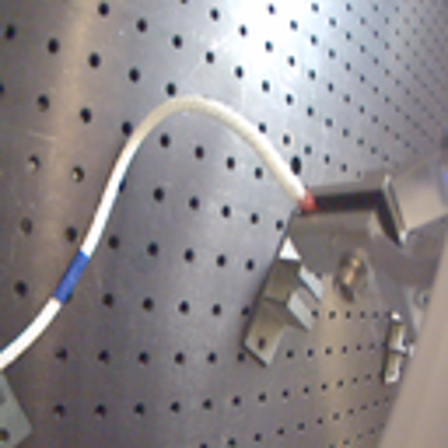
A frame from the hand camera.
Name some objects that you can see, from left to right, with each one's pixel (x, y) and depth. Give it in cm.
1. metal clip bracket: [281, 302]; 24.2 cm
2. metal clip bracket: [397, 344]; 36.5 cm

